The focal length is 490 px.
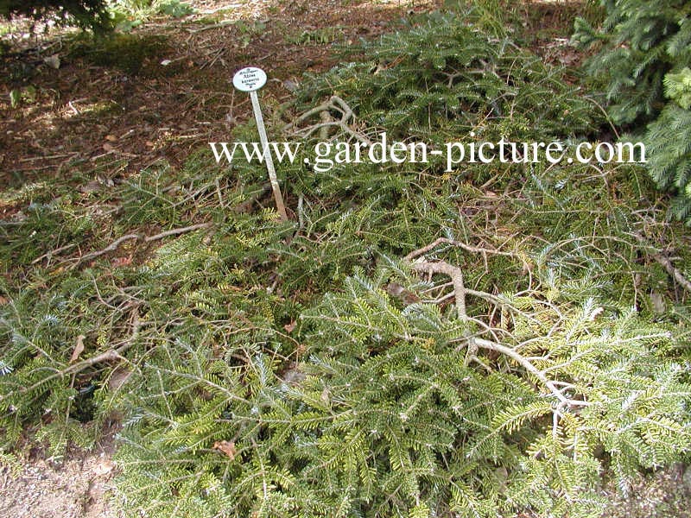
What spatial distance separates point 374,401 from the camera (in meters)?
1.78

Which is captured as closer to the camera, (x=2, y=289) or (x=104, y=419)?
(x=104, y=419)

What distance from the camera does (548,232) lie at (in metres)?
2.48

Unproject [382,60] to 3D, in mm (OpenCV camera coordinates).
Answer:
(258, -1400, 3479)

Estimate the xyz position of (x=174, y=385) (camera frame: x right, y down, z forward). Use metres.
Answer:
(-0.70, 0.52, 2.03)

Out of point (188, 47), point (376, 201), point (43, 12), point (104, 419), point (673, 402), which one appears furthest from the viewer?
point (188, 47)

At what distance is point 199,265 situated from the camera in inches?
100

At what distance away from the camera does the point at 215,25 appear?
5.05 metres

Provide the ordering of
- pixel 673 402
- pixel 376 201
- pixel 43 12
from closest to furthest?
1. pixel 673 402
2. pixel 376 201
3. pixel 43 12

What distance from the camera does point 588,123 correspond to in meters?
2.89

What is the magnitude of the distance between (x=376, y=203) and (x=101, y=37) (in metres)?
3.16

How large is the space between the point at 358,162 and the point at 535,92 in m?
1.17

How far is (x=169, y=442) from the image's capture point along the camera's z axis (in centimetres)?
177

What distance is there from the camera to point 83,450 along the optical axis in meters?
2.09

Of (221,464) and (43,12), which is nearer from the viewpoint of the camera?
(221,464)

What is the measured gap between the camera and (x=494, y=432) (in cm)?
159

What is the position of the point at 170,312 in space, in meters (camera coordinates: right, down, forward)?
(-0.85, 0.26, 2.41)

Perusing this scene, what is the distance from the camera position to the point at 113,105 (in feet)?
13.2

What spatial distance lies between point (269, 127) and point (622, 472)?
2725 millimetres

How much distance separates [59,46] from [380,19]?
3062 millimetres

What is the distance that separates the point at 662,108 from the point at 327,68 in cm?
250

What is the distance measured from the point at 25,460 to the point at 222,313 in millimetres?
997

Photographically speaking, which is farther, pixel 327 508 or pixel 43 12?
pixel 43 12
